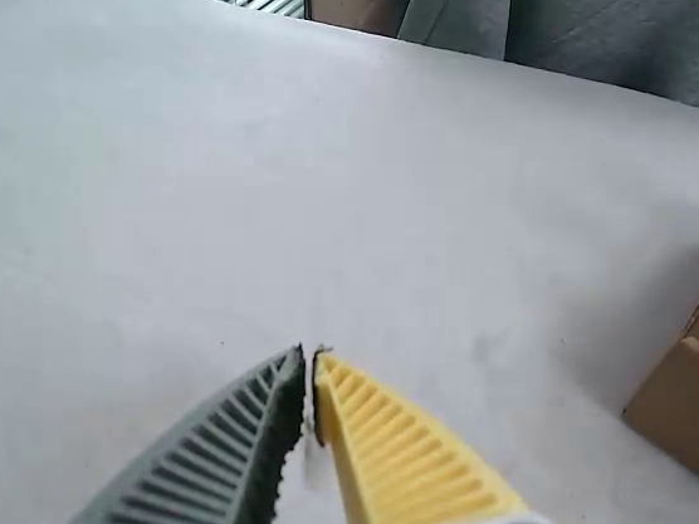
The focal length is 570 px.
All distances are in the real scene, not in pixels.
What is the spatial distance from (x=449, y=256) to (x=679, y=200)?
0.131 metres

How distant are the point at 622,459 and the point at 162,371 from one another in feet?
0.537

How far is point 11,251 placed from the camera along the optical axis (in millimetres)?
230

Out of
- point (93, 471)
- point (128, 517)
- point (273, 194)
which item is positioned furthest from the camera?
point (273, 194)

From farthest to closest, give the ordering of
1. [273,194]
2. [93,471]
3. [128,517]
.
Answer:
1. [273,194]
2. [93,471]
3. [128,517]

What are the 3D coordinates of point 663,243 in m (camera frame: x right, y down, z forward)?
(0.147, -0.009, 0.273)

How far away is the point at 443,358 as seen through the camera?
221mm

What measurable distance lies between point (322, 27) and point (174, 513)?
35.1 centimetres

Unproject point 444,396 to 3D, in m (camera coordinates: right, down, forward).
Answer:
(0.034, 0.049, 0.210)

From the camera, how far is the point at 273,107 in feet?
1.029

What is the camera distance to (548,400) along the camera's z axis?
0.215 metres

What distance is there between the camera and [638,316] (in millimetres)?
244

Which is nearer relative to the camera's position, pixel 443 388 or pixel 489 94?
pixel 443 388

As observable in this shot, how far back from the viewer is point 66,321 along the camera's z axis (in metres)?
0.213

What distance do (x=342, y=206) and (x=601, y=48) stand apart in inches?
9.99

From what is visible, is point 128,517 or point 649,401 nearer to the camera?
point 128,517

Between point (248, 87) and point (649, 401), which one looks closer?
point (649, 401)

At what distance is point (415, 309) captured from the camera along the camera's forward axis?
23.4 cm

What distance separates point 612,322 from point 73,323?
213mm

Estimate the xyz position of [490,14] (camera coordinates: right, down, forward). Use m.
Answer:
(0.099, -0.174, 0.399)

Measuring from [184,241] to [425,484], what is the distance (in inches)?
6.92

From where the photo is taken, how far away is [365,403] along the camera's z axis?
120 mm

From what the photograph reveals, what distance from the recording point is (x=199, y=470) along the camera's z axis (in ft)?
0.308
